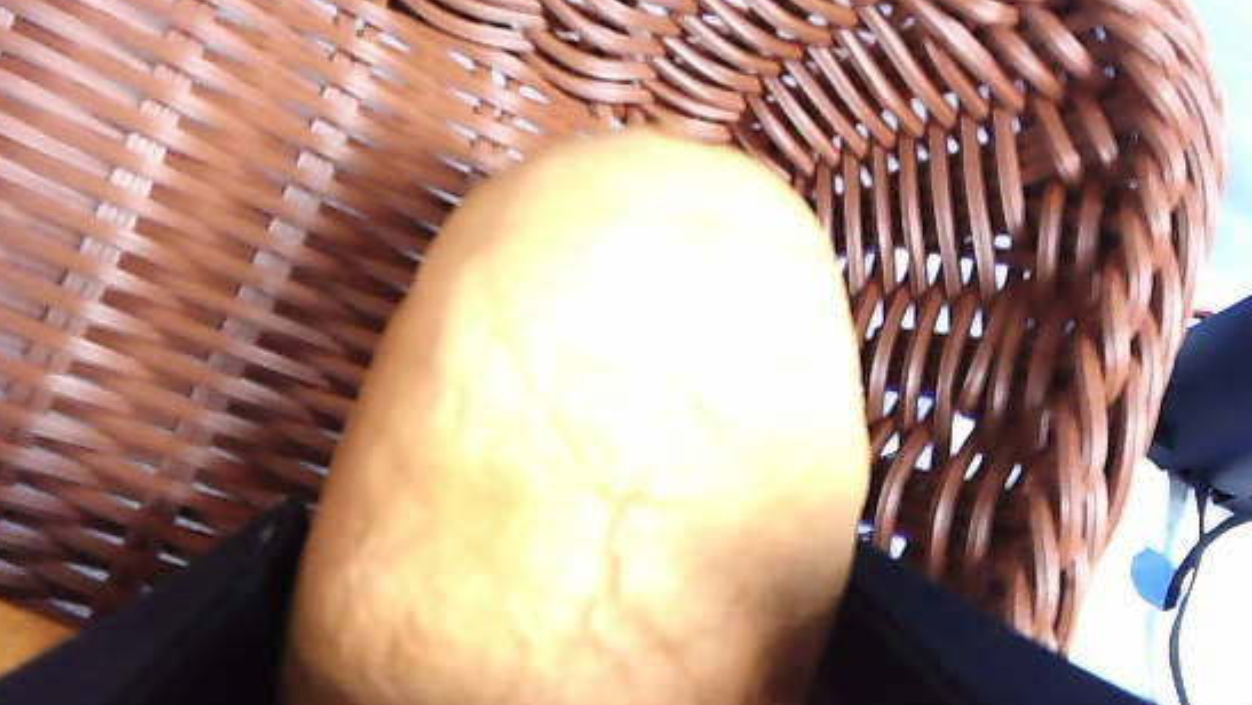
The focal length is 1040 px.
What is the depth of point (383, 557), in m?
0.098
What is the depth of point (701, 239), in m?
0.100
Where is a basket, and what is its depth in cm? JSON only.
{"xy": [149, 94], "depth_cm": 18.5}
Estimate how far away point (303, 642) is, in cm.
10.4
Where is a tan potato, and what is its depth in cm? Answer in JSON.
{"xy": [577, 559], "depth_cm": 9.5}
